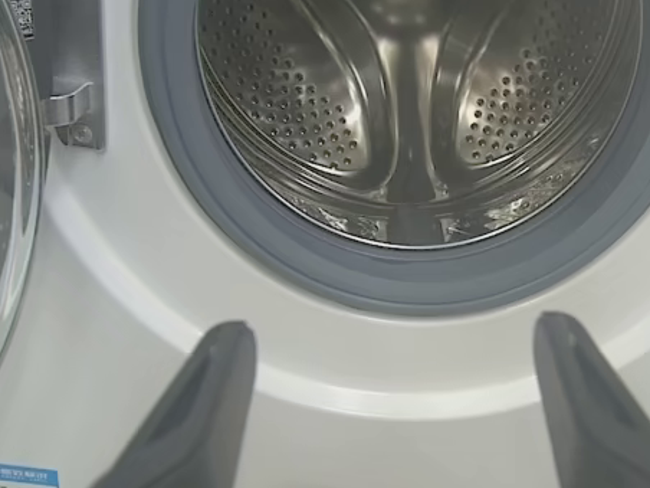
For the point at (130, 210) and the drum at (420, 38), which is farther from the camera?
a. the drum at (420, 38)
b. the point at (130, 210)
a
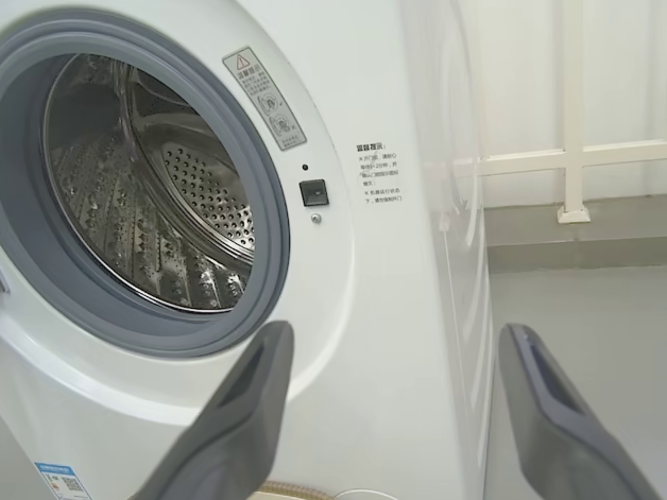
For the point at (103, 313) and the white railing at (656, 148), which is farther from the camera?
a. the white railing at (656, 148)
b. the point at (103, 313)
a
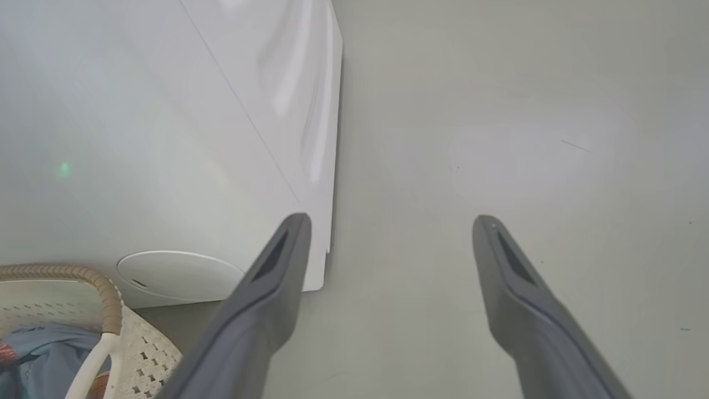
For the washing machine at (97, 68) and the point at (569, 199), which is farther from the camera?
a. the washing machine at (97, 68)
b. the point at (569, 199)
b
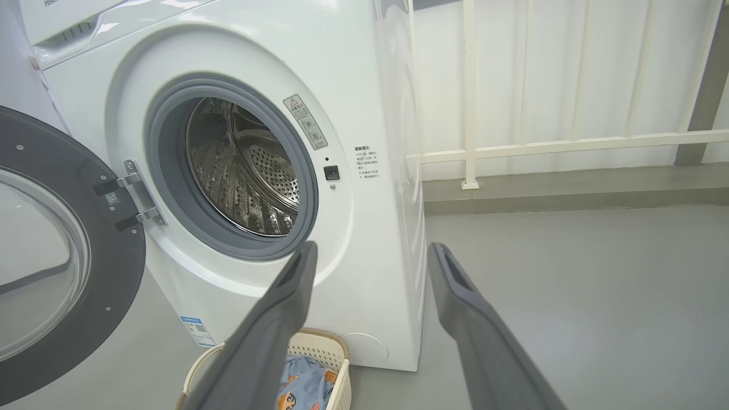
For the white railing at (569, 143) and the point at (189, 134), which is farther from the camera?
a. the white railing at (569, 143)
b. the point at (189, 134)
a
